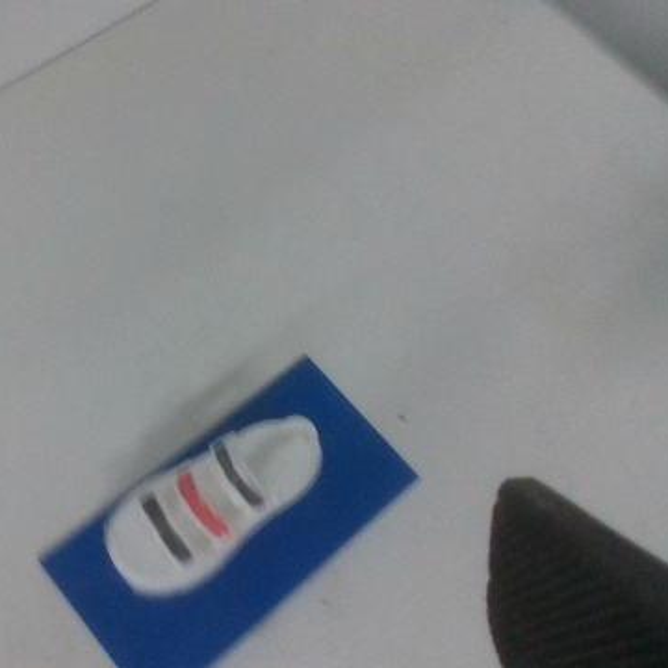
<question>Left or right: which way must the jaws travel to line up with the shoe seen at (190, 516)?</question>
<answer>From what I can see, left.</answer>
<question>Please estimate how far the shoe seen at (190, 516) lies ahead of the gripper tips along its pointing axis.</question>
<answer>That'd be 25.0cm.</answer>
